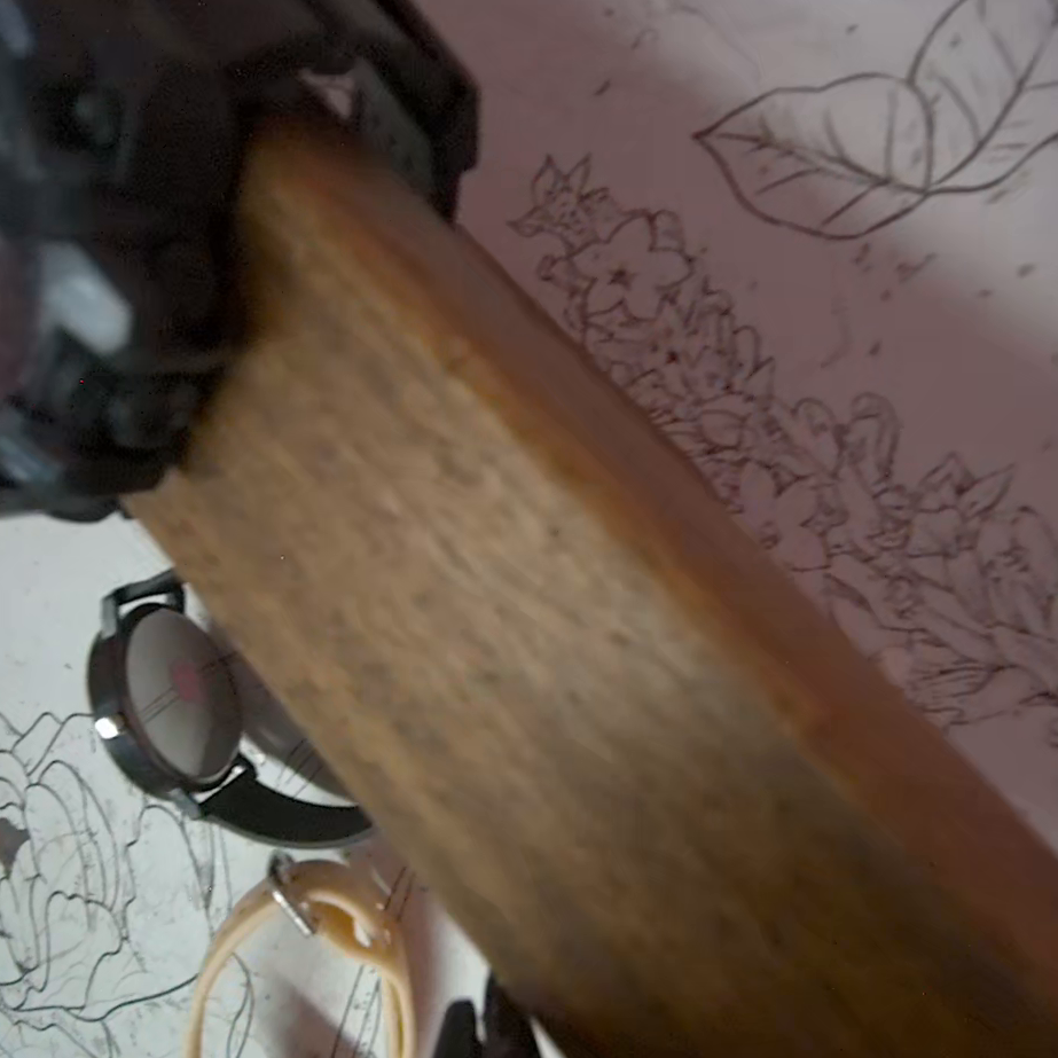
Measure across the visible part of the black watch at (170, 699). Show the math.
True span ~ 5.7 cm
Edges: (102, 613), (286, 846)
Apparent span = sqrt((286 - 102)**2 + (846 - 613)**2) = 297 px
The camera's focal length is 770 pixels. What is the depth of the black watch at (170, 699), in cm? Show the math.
Depth = focal length * true span / apparent span = 770 * 5.7 / 297 = 14.8 cm
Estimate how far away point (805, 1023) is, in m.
0.069
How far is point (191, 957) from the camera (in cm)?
19.9
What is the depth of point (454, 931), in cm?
17.5
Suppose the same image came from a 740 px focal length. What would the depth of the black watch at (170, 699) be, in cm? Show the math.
Depth = focal length * true span / apparent span = 740 * 5.7 / 297 = 14.2 cm
